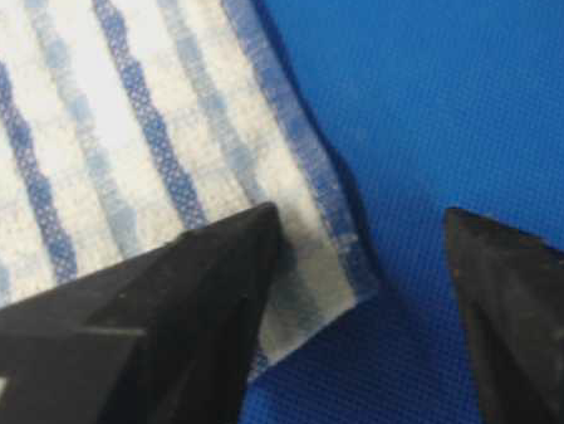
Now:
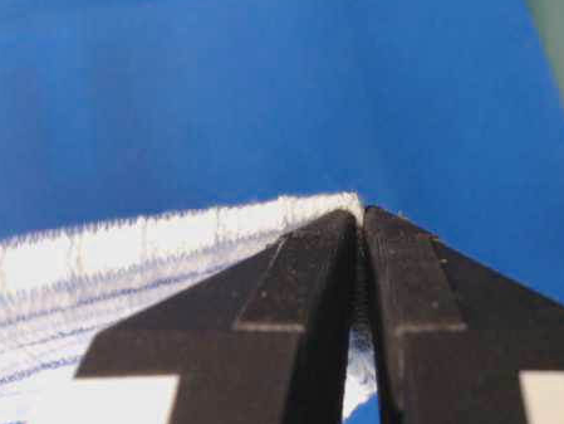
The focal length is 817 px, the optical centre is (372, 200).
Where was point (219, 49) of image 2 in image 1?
out of view
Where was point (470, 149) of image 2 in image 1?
out of view
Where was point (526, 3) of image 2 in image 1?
out of view
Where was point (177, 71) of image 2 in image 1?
out of view
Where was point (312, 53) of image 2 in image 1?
out of view
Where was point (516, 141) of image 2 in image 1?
out of view
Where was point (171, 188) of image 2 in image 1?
out of view
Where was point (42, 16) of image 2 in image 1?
out of view
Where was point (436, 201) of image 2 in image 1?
out of view
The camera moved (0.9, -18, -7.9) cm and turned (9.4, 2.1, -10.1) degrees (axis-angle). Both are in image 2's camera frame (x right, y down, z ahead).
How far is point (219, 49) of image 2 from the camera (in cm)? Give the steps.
Match in image 1: out of view, so can't triangulate
Estimated depth ~ 36.6 cm
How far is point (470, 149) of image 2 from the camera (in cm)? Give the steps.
Match in image 1: out of view, so can't triangulate
Estimated depth ~ 37.1 cm
